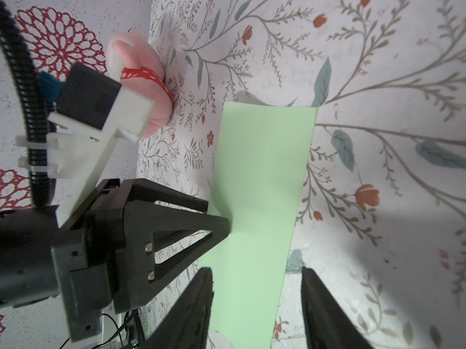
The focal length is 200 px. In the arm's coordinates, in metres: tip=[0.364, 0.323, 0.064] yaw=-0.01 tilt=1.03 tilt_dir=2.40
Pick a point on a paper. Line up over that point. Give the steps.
Paper: at (259, 193)
Spot straight below the gripper: (311, 259)
Error right in the picture ≈ -0.043 m
Error up in the picture ≈ 0.039 m
Picture right, in the arm's axes = (cos(yaw), sin(yaw)) = (cos(-0.01), sin(-0.01)) = (1.000, -0.010)
Picture up, in the arm's axes = (-sin(yaw), cos(yaw)) = (0.010, 1.000)
Move = error right × picture right + error up × picture up = -0.043 × (1.000, -0.010) + 0.039 × (0.010, 1.000) = (-0.043, 0.039) m
New position = tip + move = (0.364, 0.323) + (-0.043, 0.039) = (0.321, 0.362) m
Length of the move = √((-0.043)² + 0.039²) = 0.058 m
Lined up before the move (within 0.02 m)? 0.058 ≥ 0.02, so no
